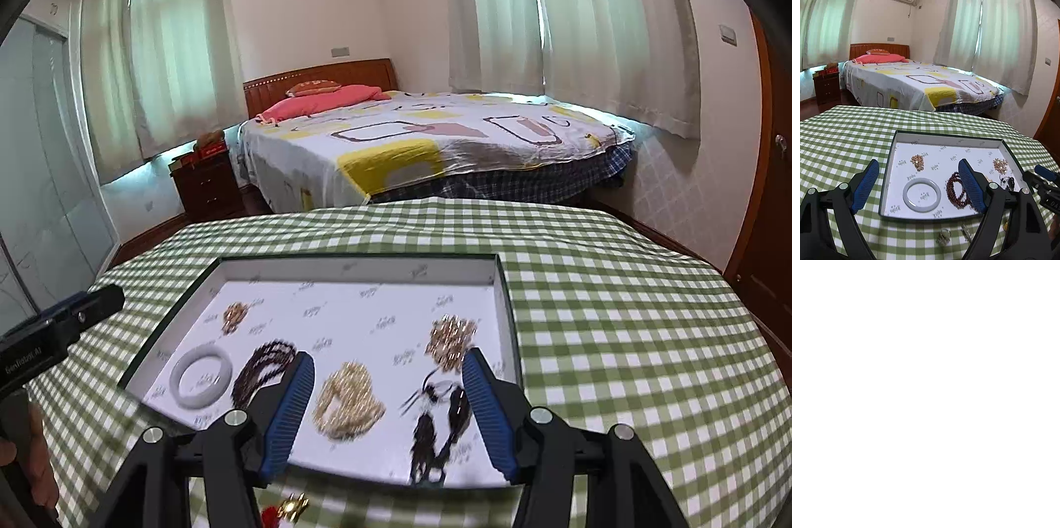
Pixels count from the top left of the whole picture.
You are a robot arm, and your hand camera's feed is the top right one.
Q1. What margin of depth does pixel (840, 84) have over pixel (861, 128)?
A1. About 133.1 centimetres.

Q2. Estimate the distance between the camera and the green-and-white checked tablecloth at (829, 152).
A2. Somewhere near 22.7 centimetres.

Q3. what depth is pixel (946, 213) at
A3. Roughly 17.8 centimetres from the viewpoint.

